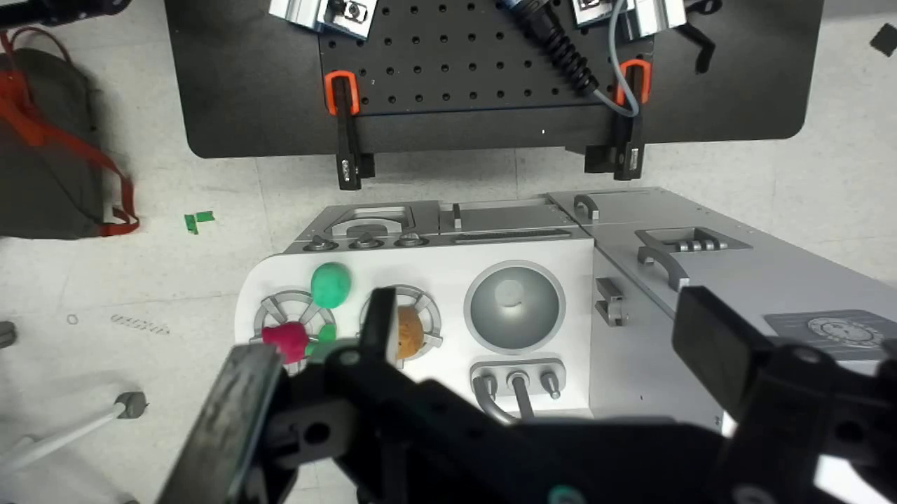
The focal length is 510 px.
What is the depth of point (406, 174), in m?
1.226
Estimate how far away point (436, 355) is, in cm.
85.2
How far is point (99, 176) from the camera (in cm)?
117.9
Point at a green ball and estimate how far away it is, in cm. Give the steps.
Position in the image: (331, 278)
Edge pixels: (331, 262), (331, 308)
Size in pixels = 308 − 262 = 46 px
Actual size ≈ 6.8 cm
Depth = focal length × actual size / size in pixels = 510 × 6.8 / 46 = 75.4 cm
